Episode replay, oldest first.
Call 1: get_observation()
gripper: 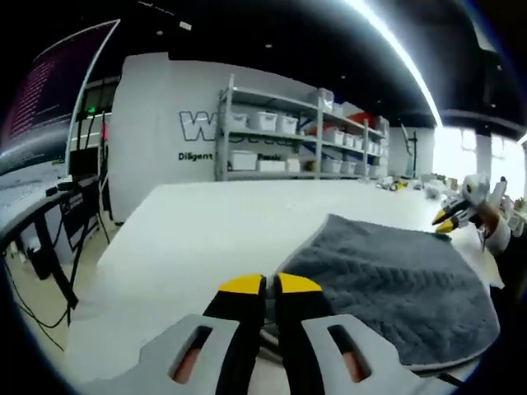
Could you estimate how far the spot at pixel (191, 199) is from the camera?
57.6 cm
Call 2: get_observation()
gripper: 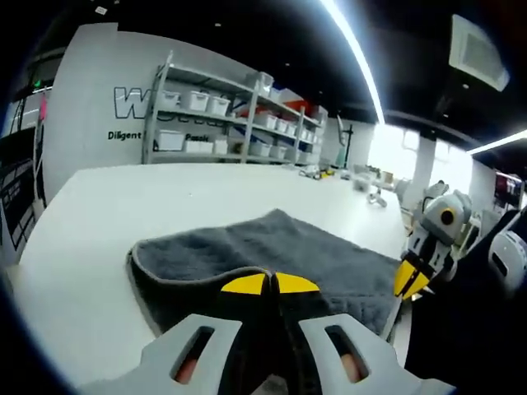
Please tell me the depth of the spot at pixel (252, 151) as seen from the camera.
332.7 cm
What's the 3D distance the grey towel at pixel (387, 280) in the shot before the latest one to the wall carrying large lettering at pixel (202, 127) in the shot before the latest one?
272.7 cm
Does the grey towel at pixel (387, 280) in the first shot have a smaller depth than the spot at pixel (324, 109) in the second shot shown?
yes
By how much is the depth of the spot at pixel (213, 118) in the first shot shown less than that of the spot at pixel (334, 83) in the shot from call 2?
90.0 cm
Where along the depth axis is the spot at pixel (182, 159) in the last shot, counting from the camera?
254.3 cm
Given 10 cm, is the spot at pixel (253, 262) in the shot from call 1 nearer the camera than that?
no
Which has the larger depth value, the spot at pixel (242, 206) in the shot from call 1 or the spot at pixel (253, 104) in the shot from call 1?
the spot at pixel (253, 104) in the shot from call 1
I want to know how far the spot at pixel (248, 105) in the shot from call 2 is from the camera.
306.3 cm
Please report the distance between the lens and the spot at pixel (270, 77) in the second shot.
260.4 cm
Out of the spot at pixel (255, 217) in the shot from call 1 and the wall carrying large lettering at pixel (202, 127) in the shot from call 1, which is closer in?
the spot at pixel (255, 217) in the shot from call 1
